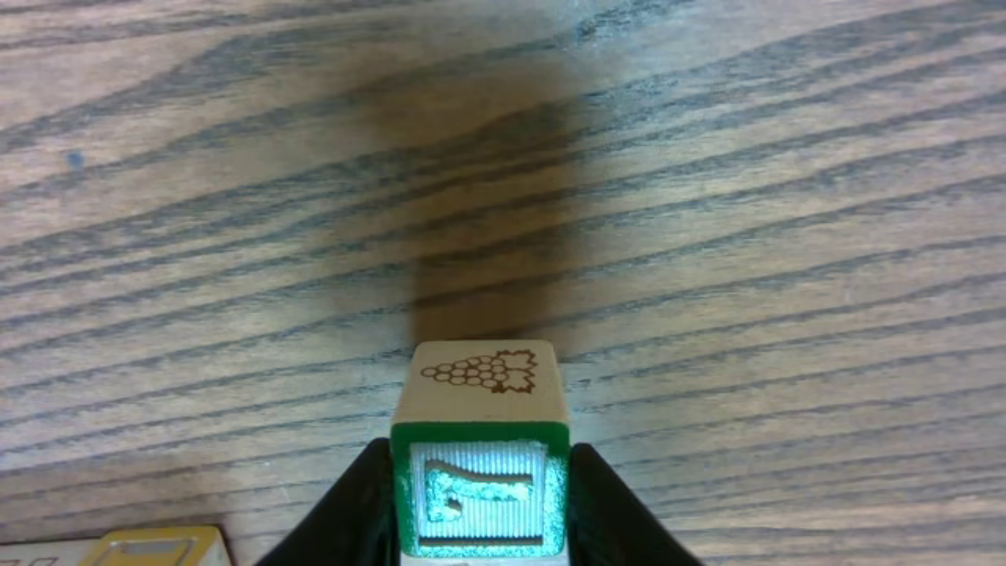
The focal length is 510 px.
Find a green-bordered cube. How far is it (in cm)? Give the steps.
Location: (480, 430)
Edge pixels: (392, 450), (568, 447)
Apparent size = √((568 - 392)² + (450 - 447)²) = 176 px
Real size ≈ 2.8 cm
Depth = focal length · real size / apparent size = 510 · 2.8 / 176 = 8.1 cm
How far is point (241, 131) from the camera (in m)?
0.097
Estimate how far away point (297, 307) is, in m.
0.109
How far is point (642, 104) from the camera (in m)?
0.096
